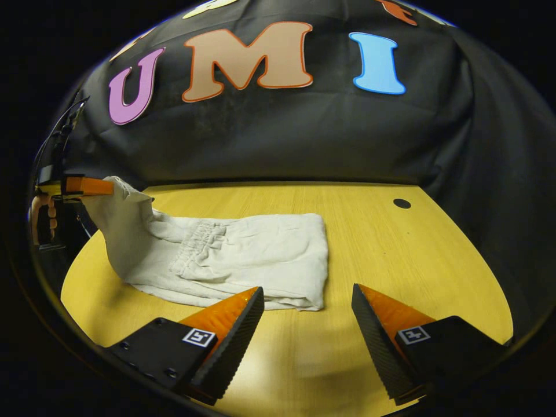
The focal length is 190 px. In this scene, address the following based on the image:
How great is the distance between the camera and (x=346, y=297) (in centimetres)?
24.4

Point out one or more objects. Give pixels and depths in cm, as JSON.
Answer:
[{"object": "black cloth wall", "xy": [306, 139], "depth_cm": 49.3}, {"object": "gathered waistband", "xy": [198, 246], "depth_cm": 32.5}, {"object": "yellow wooden table", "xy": [398, 255], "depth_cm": 29.6}]

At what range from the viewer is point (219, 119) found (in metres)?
0.481

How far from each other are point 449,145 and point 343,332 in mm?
709

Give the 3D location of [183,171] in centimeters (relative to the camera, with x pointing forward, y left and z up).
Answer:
(60.8, 35.3, 15.2)

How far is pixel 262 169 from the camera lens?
57.0cm

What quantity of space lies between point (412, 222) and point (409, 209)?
62 mm

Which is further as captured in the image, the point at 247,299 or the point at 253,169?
the point at 253,169

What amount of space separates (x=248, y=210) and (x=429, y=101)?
68.1cm

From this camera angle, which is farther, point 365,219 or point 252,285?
point 365,219

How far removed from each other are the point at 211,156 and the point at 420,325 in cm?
63.9

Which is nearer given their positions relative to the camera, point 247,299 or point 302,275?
point 247,299

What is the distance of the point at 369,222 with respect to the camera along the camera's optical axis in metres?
0.396

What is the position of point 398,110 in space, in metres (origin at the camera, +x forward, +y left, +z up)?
(0.387, -0.336, 0.337)

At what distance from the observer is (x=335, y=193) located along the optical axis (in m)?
0.523

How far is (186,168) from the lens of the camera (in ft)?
1.963

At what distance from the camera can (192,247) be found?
1.043 feet

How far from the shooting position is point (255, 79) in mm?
397
